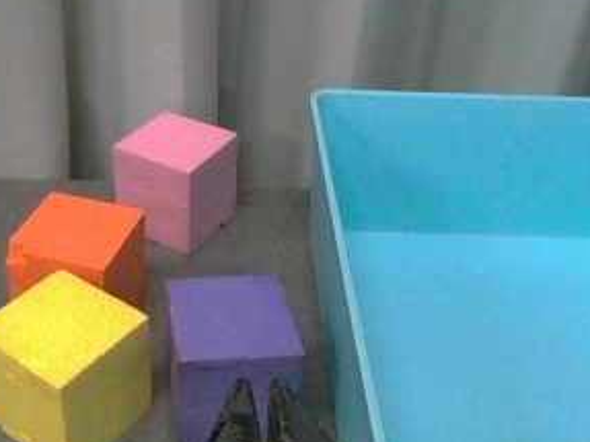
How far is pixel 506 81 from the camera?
0.61 metres

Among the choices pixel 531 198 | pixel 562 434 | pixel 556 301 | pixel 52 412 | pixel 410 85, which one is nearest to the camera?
pixel 52 412

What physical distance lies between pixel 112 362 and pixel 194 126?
0.23 meters

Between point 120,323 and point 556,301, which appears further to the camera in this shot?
point 556,301

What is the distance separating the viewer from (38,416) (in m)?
0.36

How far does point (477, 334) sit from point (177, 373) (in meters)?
0.20

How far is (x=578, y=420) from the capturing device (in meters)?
0.44

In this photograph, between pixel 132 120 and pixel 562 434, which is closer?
pixel 562 434

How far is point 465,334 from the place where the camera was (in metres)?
0.48

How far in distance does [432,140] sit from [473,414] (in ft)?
0.60

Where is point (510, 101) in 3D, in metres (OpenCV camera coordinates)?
(0.130, -0.073, 0.527)

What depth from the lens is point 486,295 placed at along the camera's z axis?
1.702 ft

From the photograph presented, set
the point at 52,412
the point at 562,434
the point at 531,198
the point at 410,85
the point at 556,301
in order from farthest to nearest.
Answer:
the point at 410,85 → the point at 531,198 → the point at 556,301 → the point at 562,434 → the point at 52,412

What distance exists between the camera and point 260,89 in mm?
614

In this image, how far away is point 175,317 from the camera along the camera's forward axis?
38.5 cm

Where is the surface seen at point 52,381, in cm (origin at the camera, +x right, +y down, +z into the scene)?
(-10.3, 6.9, 34.0)

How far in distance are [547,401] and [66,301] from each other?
25.3 cm

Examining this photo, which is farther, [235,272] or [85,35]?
[85,35]

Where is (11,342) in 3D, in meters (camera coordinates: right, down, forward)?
(-0.127, 0.055, 0.355)

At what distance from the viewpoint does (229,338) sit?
37.6 cm

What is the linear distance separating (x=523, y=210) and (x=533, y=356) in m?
0.12

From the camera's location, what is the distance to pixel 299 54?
0.60m

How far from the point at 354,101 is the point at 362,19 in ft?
0.25
